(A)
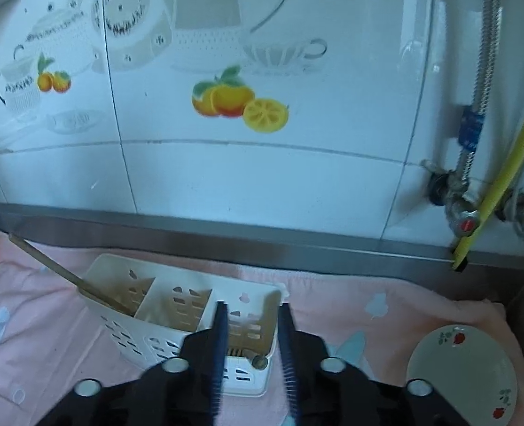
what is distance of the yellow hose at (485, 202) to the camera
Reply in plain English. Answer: About 0.277 m from the camera.
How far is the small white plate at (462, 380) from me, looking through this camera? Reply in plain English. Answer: It's roughly 0.271 m from the lens.
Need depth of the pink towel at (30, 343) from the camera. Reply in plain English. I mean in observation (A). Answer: Looks like 0.295 m.
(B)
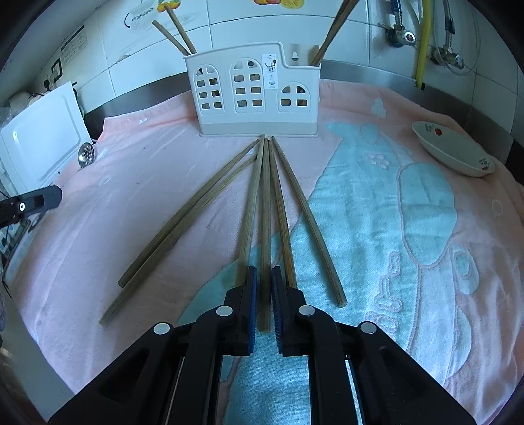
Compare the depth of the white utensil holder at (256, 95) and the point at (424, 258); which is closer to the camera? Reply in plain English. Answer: The point at (424, 258) is nearer.
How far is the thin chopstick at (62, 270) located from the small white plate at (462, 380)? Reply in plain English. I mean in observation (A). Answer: Around 0.491 m.
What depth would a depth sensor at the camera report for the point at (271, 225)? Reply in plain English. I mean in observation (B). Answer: Depth: 0.158 m.
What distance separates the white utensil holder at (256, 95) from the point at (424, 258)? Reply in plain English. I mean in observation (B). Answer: About 0.269 m.
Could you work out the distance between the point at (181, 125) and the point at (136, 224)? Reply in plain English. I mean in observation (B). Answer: It's about 0.284 m.
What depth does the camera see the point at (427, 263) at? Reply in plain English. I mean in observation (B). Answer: Its depth is about 0.117 m.
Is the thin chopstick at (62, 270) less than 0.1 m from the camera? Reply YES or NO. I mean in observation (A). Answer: NO
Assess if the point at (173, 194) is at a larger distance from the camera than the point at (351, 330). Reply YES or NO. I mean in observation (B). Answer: YES
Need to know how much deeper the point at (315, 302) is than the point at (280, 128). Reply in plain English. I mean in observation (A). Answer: Approximately 0.082 m.
